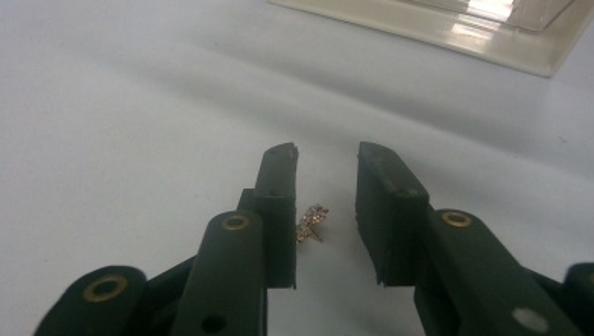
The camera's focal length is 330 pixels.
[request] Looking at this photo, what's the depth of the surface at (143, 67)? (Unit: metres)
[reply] It's roughly 0.163 metres from the lens.
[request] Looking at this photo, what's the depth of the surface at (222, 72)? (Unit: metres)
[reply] It's roughly 0.157 metres from the lens.
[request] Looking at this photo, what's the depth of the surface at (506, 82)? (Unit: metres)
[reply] It's roughly 0.137 metres from the lens.
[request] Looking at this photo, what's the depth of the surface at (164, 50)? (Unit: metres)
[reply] It's roughly 0.167 metres from the lens.
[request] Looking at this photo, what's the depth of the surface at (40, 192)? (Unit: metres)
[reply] It's roughly 0.136 metres from the lens.
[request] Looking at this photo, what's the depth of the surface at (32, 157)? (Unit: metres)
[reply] It's roughly 0.145 metres from the lens.
